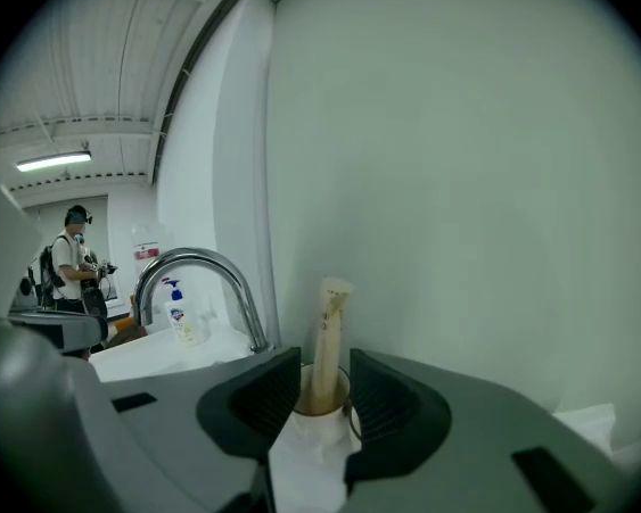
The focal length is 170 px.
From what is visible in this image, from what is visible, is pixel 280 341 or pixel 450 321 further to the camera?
pixel 280 341

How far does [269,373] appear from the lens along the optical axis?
0.228 ft

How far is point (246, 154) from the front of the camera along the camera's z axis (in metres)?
0.47

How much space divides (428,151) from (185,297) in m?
0.67

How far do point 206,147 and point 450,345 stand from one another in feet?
2.55

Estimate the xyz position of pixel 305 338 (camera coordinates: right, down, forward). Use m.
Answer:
(-0.044, 0.234, 0.462)

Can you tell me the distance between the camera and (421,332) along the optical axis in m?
0.28

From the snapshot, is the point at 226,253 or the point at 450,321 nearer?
the point at 450,321

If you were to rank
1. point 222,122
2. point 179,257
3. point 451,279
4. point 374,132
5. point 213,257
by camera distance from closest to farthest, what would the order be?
point 179,257
point 213,257
point 451,279
point 374,132
point 222,122

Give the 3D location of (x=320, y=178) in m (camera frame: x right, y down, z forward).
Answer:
(-0.001, -0.182, 0.381)

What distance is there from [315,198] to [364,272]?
0.20 metres

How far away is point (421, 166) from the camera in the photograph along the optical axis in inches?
9.86

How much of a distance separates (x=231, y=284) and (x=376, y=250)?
0.25 meters

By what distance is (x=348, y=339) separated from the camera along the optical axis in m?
0.38

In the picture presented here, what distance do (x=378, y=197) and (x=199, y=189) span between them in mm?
522

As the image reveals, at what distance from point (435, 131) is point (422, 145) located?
34 millimetres

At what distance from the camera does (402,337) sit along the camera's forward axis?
11.82 inches

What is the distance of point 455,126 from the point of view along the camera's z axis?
0.662 feet

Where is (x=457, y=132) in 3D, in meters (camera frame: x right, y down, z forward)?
(0.222, -0.209, 0.203)

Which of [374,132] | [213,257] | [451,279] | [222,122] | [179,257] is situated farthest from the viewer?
[222,122]

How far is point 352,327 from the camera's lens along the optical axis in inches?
14.48

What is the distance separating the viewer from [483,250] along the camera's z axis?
206 millimetres

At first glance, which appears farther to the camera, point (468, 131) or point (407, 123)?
point (407, 123)
